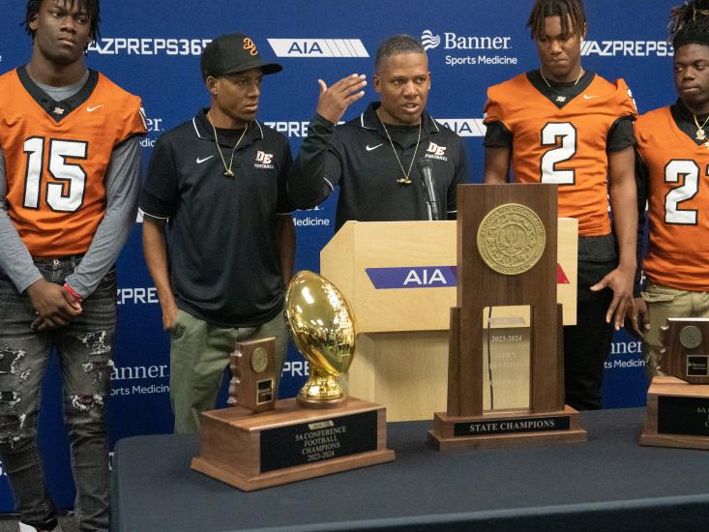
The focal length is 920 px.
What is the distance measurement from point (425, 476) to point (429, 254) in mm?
552

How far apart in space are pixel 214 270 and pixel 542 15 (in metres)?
1.13

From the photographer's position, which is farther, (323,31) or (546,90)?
(323,31)

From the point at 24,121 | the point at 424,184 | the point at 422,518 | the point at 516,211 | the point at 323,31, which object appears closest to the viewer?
the point at 422,518

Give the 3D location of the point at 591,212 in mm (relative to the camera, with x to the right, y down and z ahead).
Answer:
(655, -148, 2549)

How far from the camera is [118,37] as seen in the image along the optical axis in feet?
10.1

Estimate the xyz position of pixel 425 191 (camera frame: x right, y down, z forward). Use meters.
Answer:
(0.14, -0.15, 1.85)

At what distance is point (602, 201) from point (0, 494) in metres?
2.20

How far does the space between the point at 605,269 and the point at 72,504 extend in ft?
6.47

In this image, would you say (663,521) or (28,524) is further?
(28,524)

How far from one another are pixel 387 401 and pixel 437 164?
830mm

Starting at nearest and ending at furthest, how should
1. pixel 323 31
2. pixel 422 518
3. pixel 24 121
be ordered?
pixel 422 518, pixel 24 121, pixel 323 31

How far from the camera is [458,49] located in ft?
10.8

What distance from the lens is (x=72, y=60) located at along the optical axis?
2.46 meters

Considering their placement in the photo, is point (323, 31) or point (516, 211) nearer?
point (516, 211)

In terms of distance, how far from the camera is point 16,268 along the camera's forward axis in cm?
237

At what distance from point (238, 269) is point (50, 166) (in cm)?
56

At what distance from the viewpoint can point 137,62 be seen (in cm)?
312

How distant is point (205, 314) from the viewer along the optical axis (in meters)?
2.41

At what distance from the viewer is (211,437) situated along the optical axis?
4.61 feet

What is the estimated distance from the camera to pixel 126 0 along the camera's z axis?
3081 mm

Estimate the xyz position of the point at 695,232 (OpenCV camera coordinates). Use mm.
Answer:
(970, -95, 2619)

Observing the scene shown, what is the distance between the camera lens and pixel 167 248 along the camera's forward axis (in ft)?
8.69
